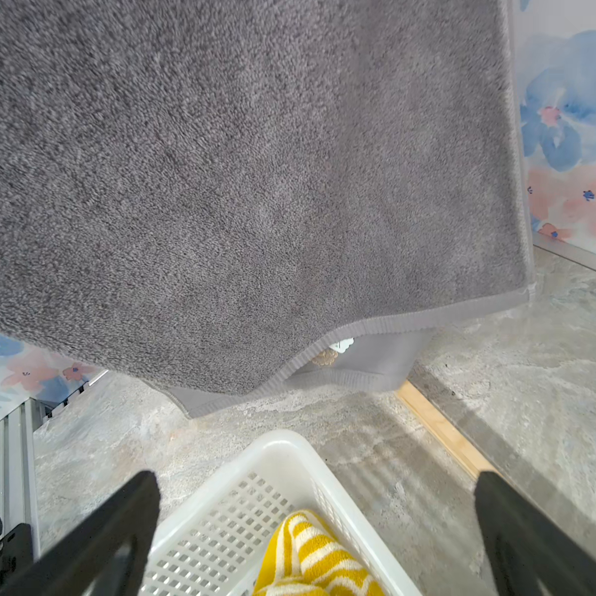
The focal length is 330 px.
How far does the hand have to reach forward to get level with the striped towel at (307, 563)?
83 mm

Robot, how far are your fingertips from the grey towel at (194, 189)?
141 mm

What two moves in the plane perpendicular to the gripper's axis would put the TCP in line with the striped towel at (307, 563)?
left by 12 mm, down by 200 mm

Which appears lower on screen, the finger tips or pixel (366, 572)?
pixel (366, 572)

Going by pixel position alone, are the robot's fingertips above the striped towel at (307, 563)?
yes

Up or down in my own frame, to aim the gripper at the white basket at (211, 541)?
down

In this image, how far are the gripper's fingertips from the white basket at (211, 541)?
261 mm

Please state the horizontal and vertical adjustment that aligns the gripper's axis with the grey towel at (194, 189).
left by 65 mm, up by 58 mm

